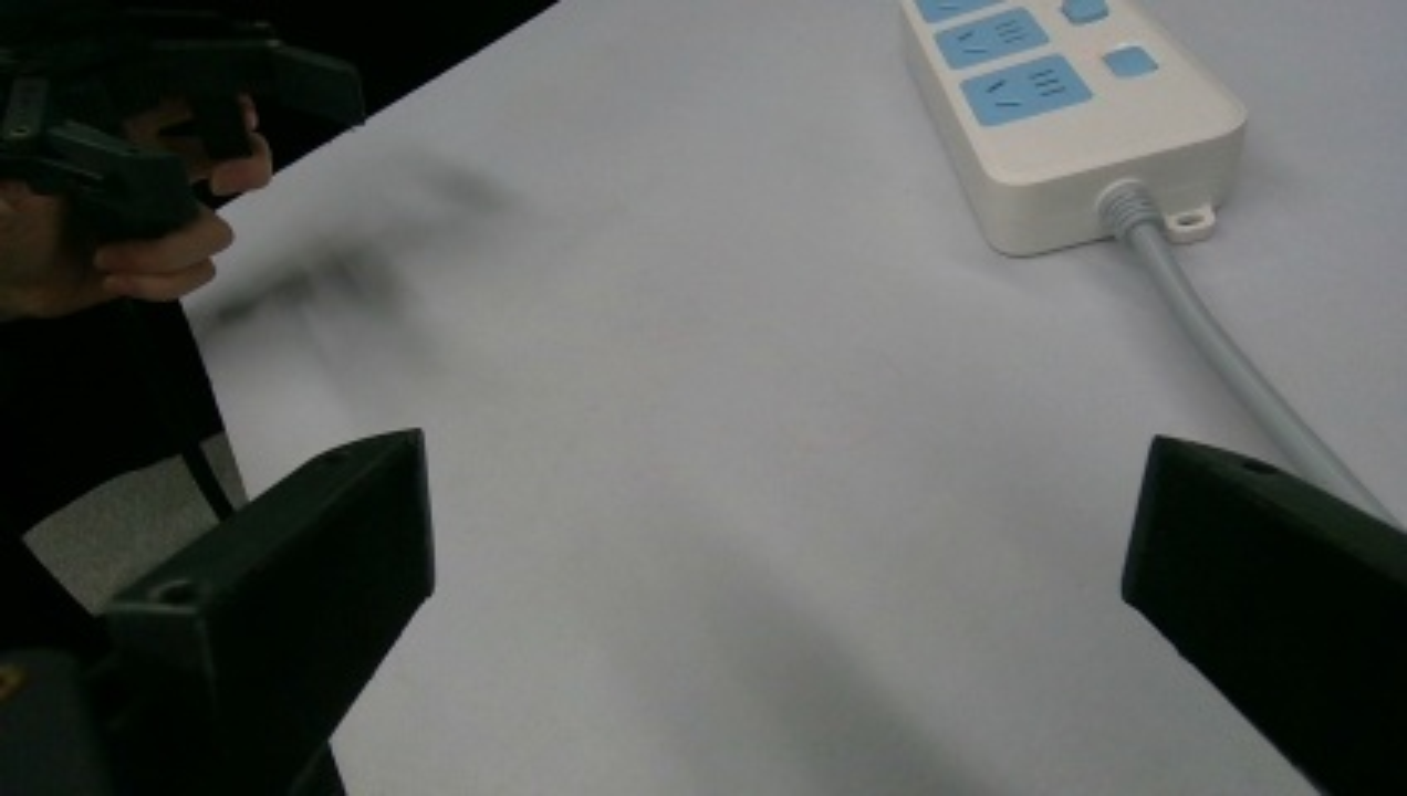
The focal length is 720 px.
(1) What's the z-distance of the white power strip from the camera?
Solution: 8.9 inches
